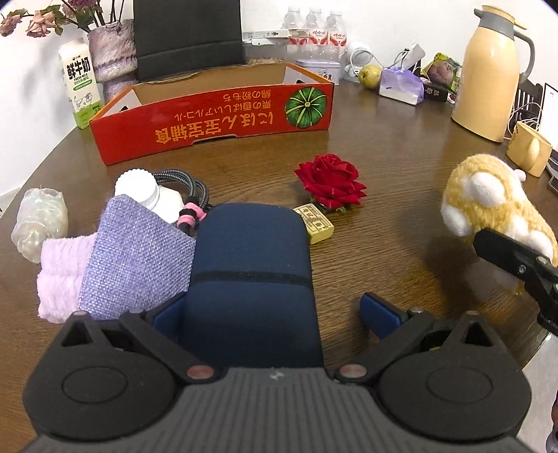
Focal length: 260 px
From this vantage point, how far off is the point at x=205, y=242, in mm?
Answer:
around 149 mm
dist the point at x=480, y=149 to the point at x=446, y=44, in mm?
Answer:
around 672 mm
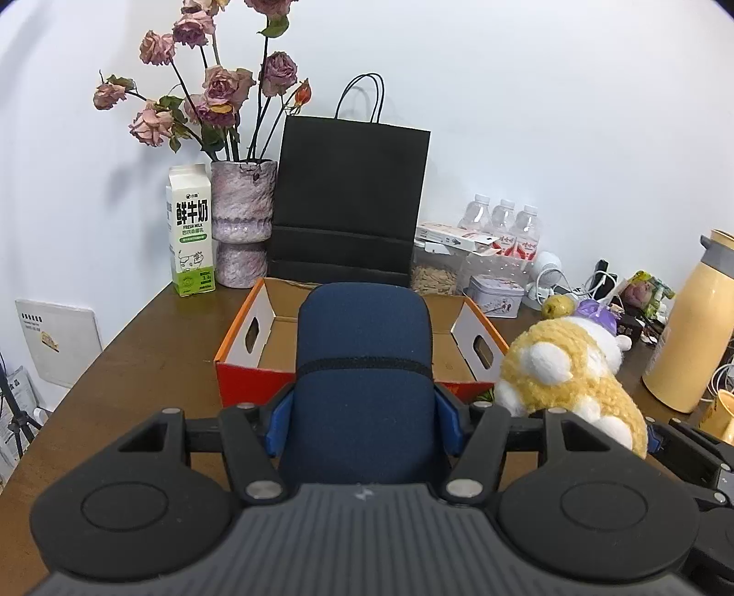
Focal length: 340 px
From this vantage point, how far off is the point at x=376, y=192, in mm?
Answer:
around 571 mm
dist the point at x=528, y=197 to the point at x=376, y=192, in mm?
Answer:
around 379 mm
